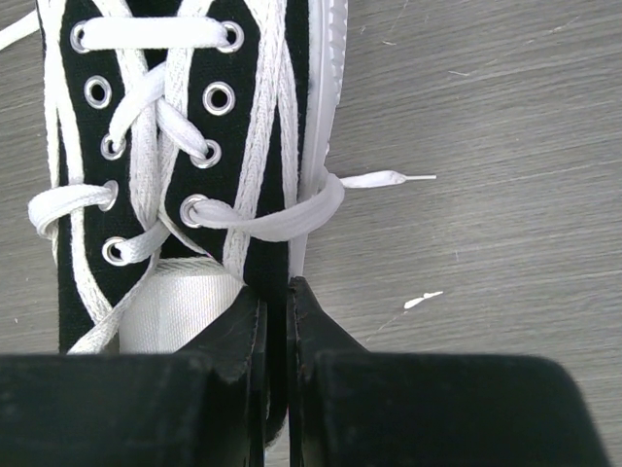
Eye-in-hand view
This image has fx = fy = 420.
Seen from the camera, the spot at pixel (320,311) lies at a depth of 0.106 metres.
Judging by eye, the spot at pixel (320,375) is 0.035 metres from the camera.
The spot at pixel (90,329) appears at a camera distance of 0.119 metres.
The distance of the spot at pixel (422,302) from the spot at pixel (320,311) is about 0.198 metres.
From the viewpoint of this photo, the spot at pixel (503,217) is 0.276 metres away.
Ranking the spot at pixel (82,141) and the spot at pixel (435,233) by depth, the farther comes out as the spot at pixel (435,233).
Relative to the camera, the spot at pixel (422,302) sits at a depth of 0.288 metres.
